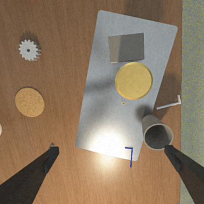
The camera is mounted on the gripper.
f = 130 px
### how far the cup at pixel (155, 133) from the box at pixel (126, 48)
About 23.6 cm

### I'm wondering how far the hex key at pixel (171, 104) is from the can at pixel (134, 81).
About 17.3 cm

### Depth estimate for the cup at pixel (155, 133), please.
About 36.2 cm

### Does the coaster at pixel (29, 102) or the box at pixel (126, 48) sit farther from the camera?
The coaster

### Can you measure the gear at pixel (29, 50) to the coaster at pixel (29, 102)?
About 14.7 cm

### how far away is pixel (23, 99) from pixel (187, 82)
About 124.1 cm

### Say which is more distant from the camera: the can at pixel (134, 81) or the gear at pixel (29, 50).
The gear

